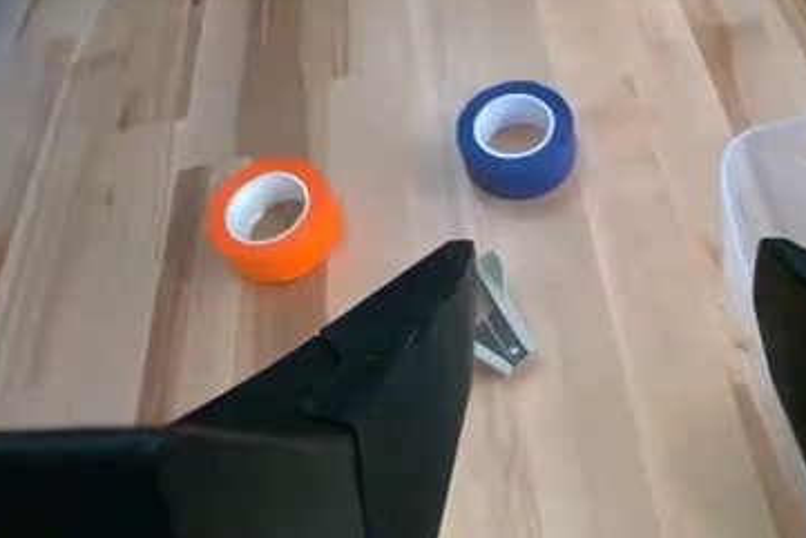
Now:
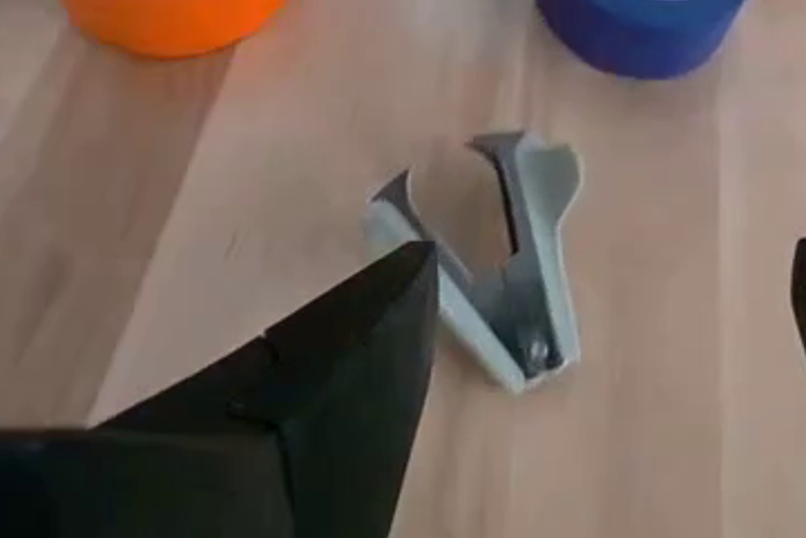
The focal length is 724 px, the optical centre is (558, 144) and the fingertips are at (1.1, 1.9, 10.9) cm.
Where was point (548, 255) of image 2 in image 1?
[504, 305]
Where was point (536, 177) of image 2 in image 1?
[486, 271]
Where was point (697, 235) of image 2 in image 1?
[586, 268]
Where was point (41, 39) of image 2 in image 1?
[232, 294]
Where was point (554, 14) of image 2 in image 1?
[482, 181]
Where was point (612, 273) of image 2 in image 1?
[546, 303]
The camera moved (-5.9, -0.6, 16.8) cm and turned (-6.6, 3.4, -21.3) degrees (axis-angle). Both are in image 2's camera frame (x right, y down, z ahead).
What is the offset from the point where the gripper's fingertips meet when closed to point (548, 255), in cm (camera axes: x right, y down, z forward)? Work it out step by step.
Same point in image 1: (504, 305)
Lens distortion: small
With the camera's turn undone = (504, 305) rotated by (6.6, -3.4, 21.3) degrees = (423, 184)
Parallax in x = 423 - 548 = -125 px
Pixels from centre = 423 - 558 = -135 px
Depth = (focal length * move right - pixels from centre * move ahead) / parallax = (724 * (-5.9) - (-135) * 16.8) / (-125) = (-4271.6 - (-2268)) / (-125) = -2003.6 / (-125) = 16.0 cm
Right of the camera = (x - centre x) * depth / focal length = (548 - 558) * 16.0 / 724 = -0.2 cm
Down from the camera = (y - centre y) * depth / focal length = (255 - 144) * 16.0 / 724 = 2.5 cm
From the fingertips = (right, down, depth) - fingertips = (-0.2, 2.5, 16.0) - (1.1, 1.9, 10.9) = (-1.3, 0.6, 5.1) cm
Would the fingertips close on that exact spot? no
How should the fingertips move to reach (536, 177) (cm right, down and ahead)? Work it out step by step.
Same point in image 1: (486, 271)
Lens distortion: small
With the camera's turn undone = (486, 271) rotated by (6.6, -3.4, 21.3) degrees = (418, 147)
Parallax in x = 418 - 536 = -118 px
Pixels from centre = 418 - 558 = -140 px
Depth = (focal length * move right - pixels from centre * move ahead) / parallax = (724 * (-5.9) - (-140) * 16.8) / (-118) = (-4271.6 - (-2352)) / (-118) = -1919.6 / (-118) = 16.3 cm
Right of the camera = (x - centre x) * depth / focal length = (536 - 558) * 16.3 / 724 = -0.5 cm
Down from the camera = (y - centre y) * depth / focal length = (177 - 144) * 16.3 / 724 = 0.7 cm
From the fingertips = (right, down, depth) - fingertips = (-0.5, 0.7, 16.3) - (1.1, 1.9, 10.9) = (-1.6, -1.2, 5.4) cm
Would the fingertips close on that exact spot? no
